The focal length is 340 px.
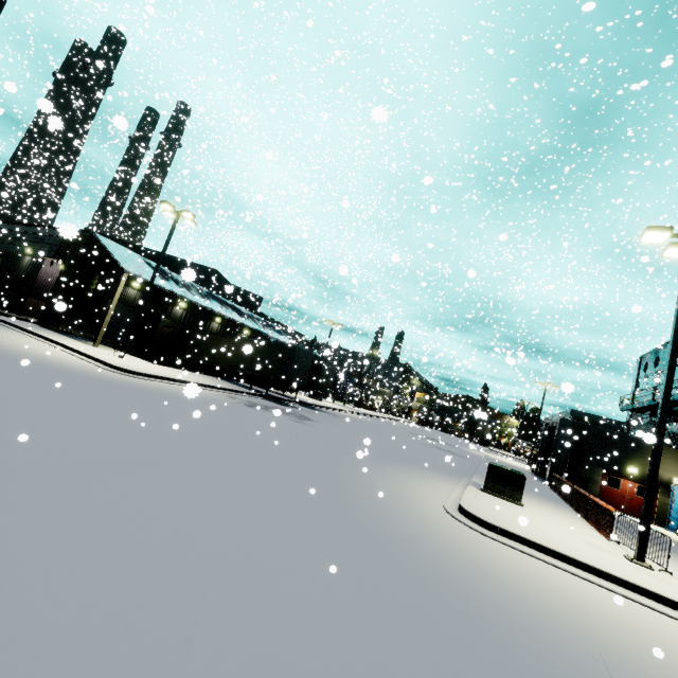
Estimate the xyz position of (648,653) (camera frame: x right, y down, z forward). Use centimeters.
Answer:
(461, 467, 504)

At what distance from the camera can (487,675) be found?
11.5 ft

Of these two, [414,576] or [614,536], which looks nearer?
[414,576]

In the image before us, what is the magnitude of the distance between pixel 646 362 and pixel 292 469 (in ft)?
137

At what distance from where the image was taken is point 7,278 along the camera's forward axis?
2991cm

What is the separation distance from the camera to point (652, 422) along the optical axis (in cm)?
3062

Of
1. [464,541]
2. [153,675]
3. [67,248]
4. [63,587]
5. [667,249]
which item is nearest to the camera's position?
[153,675]

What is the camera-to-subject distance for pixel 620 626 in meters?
5.66

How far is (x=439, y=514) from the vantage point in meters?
9.02

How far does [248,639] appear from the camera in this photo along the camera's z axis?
303 centimetres

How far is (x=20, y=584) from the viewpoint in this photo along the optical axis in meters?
2.87

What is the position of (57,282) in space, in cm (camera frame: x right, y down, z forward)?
(-2152, -434, 2594)

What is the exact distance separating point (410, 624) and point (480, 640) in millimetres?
905

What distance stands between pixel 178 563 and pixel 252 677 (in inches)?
61.7

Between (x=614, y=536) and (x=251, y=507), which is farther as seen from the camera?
(x=614, y=536)

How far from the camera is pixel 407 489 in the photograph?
10.6m

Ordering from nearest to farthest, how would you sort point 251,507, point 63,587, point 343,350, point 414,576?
point 63,587
point 414,576
point 251,507
point 343,350

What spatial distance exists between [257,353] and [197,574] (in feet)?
77.5

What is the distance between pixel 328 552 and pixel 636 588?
7.29 meters

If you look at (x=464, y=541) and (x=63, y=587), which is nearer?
(x=63, y=587)

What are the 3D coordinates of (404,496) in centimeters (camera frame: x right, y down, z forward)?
(187, 452, 975)

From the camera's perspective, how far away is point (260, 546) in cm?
464

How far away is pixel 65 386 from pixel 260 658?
10816 millimetres
